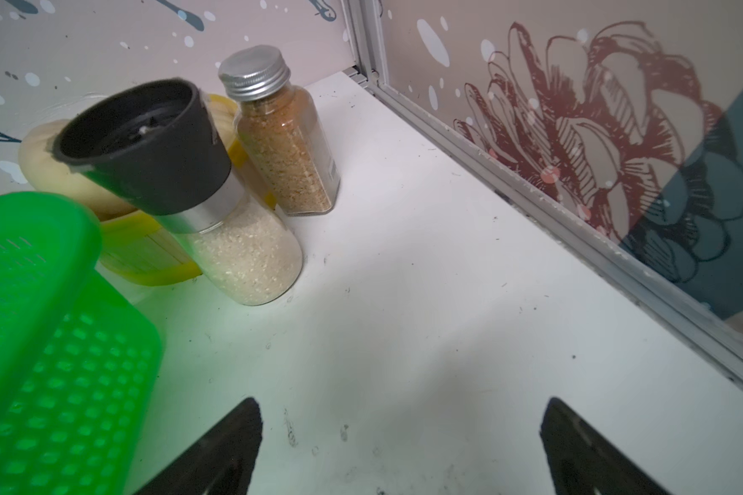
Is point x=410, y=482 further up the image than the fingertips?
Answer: no
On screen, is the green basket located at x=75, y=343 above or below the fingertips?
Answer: above
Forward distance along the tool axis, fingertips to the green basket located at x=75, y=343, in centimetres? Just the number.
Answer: 4.0
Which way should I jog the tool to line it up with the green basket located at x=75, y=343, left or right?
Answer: left
